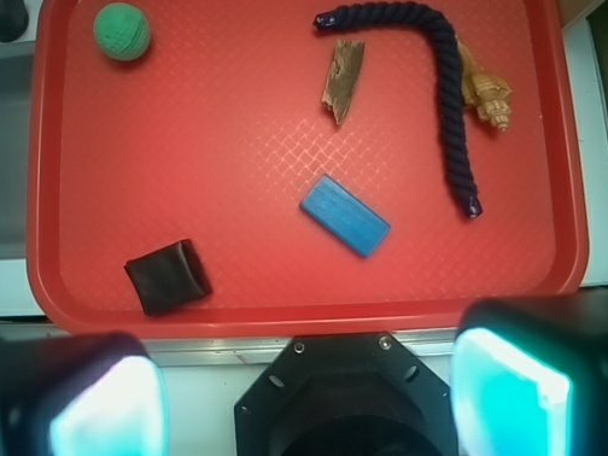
the spot at pixel [208, 111] depth estimate (m): 0.308
the spot at pixel [229, 116] observed depth (m): 0.307
the spot at pixel [440, 185] depth estimate (m): 0.300
measured depth of the spot at pixel [573, 142] (m): 0.289
